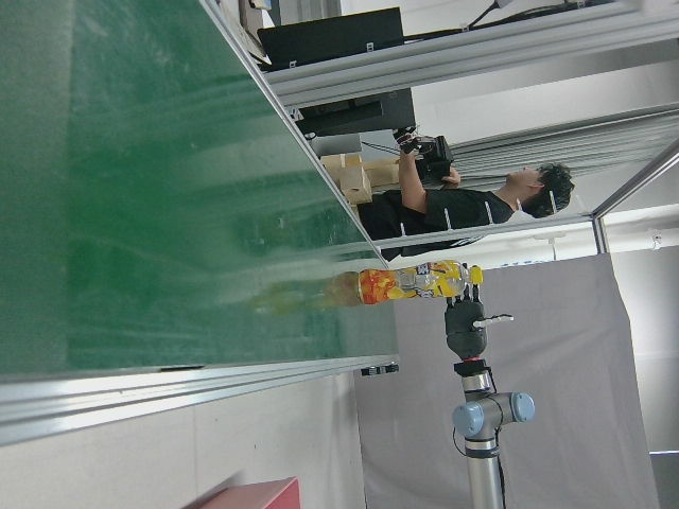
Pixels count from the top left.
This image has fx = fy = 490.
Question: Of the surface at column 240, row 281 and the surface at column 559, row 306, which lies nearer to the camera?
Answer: I'd say the surface at column 240, row 281.

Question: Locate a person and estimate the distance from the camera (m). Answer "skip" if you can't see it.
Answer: column 457, row 203, 1.94 m

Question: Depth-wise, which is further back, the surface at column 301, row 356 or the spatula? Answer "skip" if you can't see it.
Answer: skip

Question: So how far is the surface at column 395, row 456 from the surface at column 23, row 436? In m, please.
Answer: They're about 1.70 m apart.

